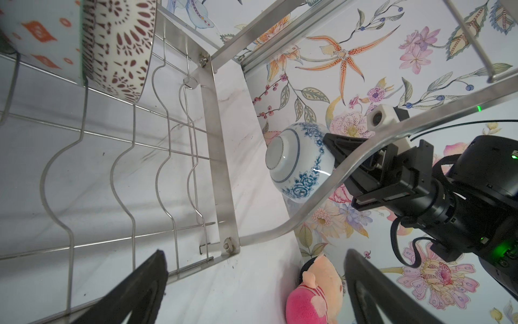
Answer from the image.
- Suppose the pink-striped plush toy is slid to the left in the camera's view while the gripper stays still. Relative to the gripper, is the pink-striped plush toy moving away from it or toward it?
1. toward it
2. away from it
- 1
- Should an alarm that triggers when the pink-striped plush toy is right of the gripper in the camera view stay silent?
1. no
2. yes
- 1
